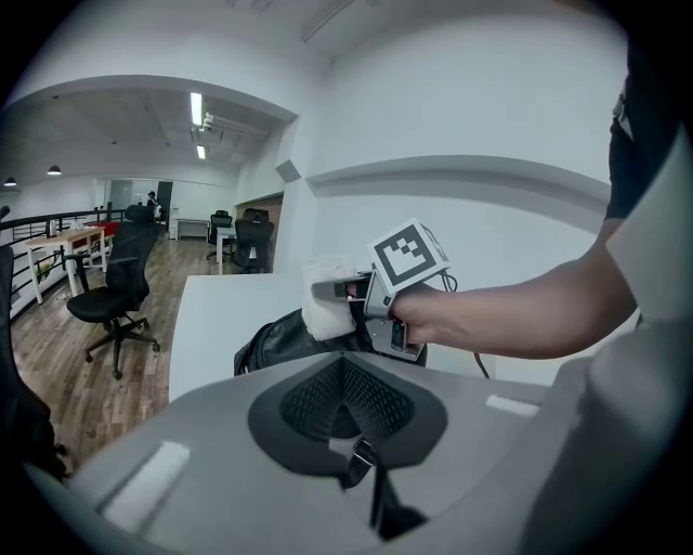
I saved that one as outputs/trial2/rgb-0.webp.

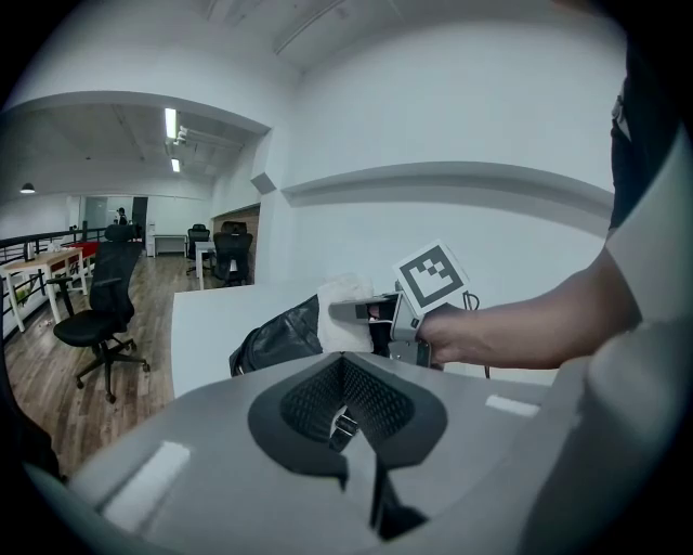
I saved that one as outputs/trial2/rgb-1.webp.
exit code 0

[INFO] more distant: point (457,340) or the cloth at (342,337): cloth at (342,337)
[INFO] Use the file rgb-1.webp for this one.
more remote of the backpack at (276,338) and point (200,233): point (200,233)
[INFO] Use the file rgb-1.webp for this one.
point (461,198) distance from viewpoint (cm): 68.5
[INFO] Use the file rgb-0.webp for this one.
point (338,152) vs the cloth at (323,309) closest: cloth at (323,309)
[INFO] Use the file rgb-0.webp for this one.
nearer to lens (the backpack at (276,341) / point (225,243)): backpack at (276,341)
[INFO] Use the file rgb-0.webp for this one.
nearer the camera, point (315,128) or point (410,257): point (410,257)
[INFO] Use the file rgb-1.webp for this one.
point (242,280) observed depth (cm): 217.2
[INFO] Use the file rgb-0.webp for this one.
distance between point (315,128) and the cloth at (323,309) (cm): 182.8
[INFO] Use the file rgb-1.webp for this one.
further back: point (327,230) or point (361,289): point (327,230)
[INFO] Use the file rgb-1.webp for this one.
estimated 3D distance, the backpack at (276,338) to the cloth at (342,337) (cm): 20.0
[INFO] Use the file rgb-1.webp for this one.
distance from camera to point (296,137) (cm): 127.2
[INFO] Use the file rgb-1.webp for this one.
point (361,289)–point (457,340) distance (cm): 14.9
